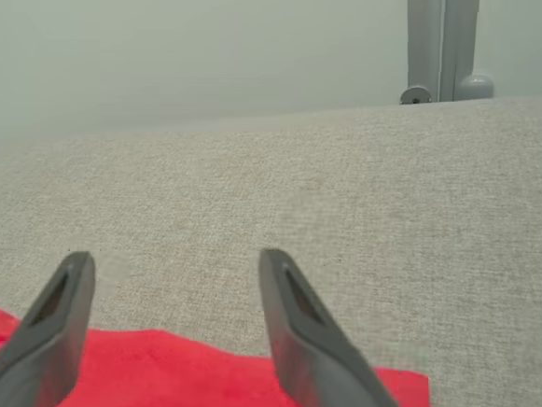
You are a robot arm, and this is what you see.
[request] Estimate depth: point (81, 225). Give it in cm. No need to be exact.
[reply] about 30 centimeters
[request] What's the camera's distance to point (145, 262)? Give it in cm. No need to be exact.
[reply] about 26 centimeters
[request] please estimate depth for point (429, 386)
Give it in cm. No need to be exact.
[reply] about 19 centimeters
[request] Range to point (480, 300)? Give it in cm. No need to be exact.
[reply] about 21 centimeters
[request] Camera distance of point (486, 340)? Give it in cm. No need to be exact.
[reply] about 20 centimeters
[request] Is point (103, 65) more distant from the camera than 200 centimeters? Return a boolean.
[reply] false
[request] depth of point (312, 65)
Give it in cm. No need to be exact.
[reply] about 66 centimeters
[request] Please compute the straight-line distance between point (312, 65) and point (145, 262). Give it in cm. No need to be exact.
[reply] about 47 centimeters
